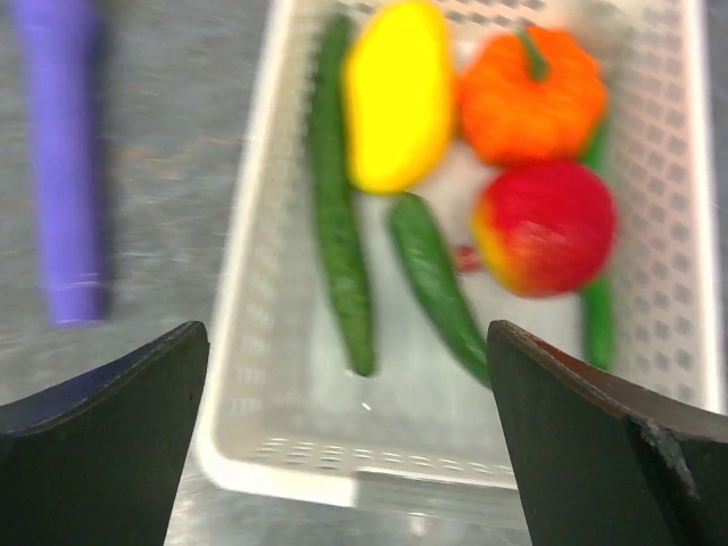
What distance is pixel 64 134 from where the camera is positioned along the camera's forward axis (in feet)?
0.93

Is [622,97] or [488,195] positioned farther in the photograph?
[622,97]

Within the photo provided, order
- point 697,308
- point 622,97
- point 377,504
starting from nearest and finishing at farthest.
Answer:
1. point 377,504
2. point 697,308
3. point 622,97

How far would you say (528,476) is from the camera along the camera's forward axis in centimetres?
11.5

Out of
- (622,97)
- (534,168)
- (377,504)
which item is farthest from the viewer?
(622,97)

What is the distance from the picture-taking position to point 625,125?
0.29 m

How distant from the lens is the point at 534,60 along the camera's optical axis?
258 millimetres

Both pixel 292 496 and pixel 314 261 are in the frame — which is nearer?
pixel 292 496

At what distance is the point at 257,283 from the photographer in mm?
239

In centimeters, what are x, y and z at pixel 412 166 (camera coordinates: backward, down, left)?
(-27.2, -5.8, -2.7)

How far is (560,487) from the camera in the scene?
98 mm

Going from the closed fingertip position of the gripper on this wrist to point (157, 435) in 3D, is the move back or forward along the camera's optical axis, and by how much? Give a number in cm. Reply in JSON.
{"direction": "back", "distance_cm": 4.0}

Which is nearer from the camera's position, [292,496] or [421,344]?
[292,496]

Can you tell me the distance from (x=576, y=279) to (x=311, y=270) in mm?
145

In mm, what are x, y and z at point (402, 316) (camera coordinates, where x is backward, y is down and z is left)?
(-289, 26, -22)

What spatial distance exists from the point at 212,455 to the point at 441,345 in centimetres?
14.3

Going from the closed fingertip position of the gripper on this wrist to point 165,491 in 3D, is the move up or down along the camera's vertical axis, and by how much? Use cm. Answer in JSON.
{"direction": "down", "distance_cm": 3.4}

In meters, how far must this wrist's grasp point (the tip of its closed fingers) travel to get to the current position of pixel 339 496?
0.08

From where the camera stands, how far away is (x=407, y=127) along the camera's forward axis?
26.7 centimetres

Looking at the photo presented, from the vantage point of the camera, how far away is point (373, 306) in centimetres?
26.9

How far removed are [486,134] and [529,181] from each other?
1.84 inches

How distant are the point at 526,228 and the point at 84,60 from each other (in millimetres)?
286

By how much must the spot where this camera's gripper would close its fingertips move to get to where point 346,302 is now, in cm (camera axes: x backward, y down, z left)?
(-11.3, -0.2, 0.4)

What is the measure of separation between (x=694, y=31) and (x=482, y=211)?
13.5 cm

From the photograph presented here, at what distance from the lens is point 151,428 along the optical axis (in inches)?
4.16

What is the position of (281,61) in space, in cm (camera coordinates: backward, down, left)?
(-24.1, -10.4, 4.1)

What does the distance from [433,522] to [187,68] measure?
0.32m
